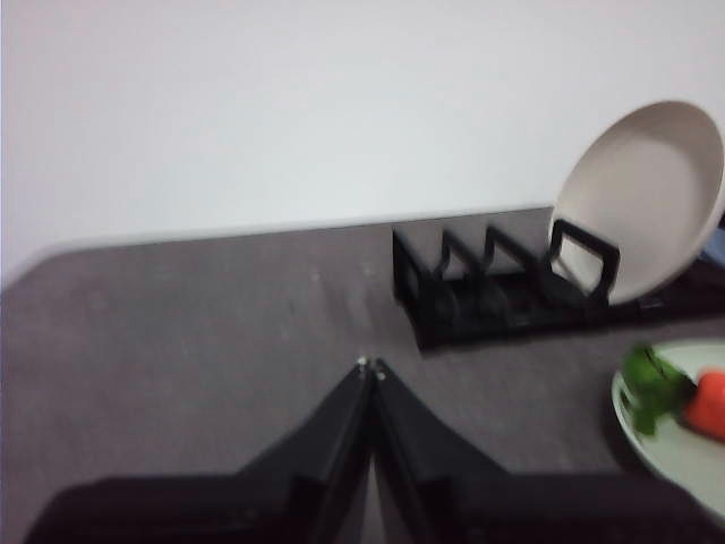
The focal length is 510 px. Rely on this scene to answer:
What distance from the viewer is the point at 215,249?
71.1 cm

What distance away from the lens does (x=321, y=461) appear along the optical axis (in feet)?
0.270

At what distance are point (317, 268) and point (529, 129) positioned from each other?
41.5 centimetres

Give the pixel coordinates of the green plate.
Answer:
[668,436]

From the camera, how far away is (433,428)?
0.306 ft

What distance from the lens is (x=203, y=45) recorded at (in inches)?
26.83

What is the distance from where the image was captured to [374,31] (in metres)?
0.711

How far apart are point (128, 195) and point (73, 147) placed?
90 mm

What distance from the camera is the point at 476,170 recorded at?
0.813 m

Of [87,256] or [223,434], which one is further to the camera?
[87,256]

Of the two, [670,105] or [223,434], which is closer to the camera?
[223,434]

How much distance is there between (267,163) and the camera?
0.751 m

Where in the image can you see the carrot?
[711, 404]

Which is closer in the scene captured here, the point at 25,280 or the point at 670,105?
the point at 670,105

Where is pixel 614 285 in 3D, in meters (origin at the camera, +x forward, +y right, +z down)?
(0.471, 0.222, 0.011)

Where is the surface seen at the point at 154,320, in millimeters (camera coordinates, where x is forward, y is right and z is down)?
(521, -218, 48)

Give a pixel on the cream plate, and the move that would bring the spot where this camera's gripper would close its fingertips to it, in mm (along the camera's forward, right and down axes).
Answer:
[647, 193], offset (358, 262, -102)

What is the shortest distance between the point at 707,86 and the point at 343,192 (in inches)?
23.98

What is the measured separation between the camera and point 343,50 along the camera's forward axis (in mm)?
713
